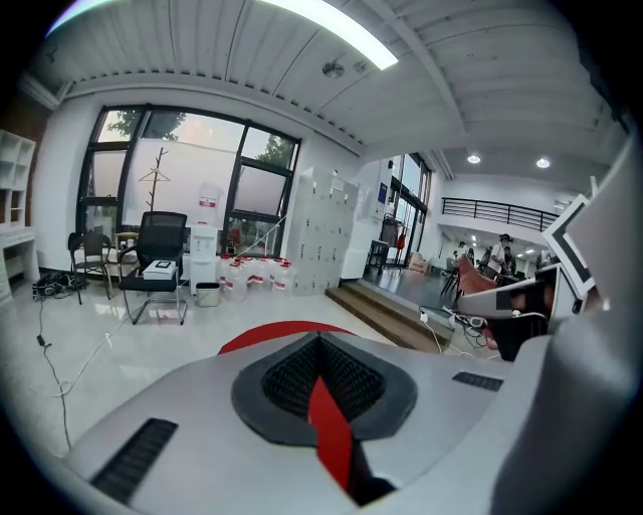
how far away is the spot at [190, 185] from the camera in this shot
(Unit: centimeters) 160 cm
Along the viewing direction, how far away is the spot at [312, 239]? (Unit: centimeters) 204 cm
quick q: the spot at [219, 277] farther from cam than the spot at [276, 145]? no
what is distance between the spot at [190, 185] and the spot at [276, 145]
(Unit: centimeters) 147 cm
